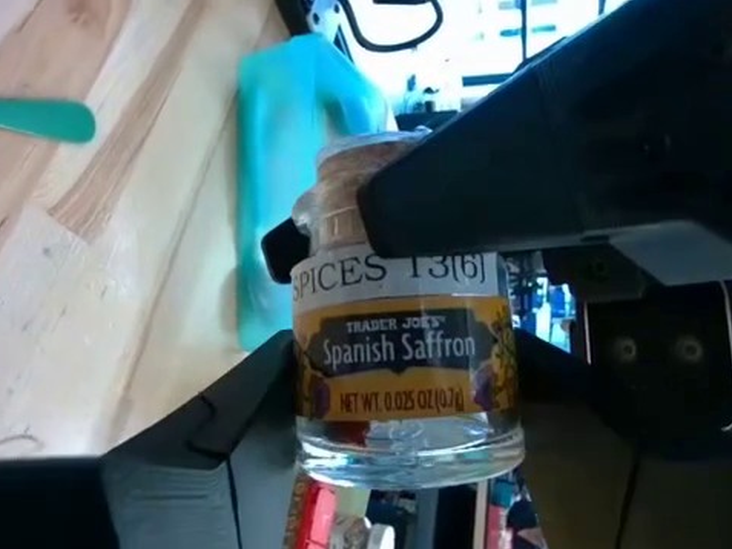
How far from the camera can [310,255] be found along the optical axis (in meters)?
0.091

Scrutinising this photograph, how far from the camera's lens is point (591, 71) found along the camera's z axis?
86 mm

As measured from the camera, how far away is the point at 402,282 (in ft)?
0.267

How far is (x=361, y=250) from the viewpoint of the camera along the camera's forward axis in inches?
3.27

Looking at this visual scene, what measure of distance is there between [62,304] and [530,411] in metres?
0.239

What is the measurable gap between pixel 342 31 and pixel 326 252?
51.3 centimetres

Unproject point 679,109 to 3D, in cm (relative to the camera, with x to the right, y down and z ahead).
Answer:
(5.6, -3.0, 8.9)

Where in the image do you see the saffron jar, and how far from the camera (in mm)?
(404, 351), 81 mm

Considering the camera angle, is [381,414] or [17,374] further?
[17,374]

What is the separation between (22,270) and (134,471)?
0.774ft

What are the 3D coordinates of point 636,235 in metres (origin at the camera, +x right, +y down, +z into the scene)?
(0.049, -0.007, 0.091)

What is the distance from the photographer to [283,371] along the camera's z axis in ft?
0.283

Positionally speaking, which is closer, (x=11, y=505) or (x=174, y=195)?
(x=11, y=505)

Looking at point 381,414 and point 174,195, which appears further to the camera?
point 174,195

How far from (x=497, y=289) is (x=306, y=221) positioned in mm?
36

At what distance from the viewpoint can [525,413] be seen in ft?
0.299

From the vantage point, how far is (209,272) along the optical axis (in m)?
0.358

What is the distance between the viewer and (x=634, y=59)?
0.288 feet
